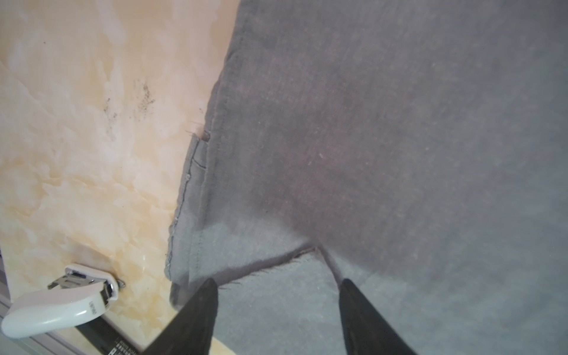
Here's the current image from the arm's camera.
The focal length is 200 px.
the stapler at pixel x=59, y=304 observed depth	14.6 cm
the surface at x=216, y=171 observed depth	10.9 cm
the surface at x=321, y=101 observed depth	9.1 cm
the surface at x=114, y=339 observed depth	18.6 cm
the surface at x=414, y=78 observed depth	8.0 cm
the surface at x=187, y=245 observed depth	13.3 cm
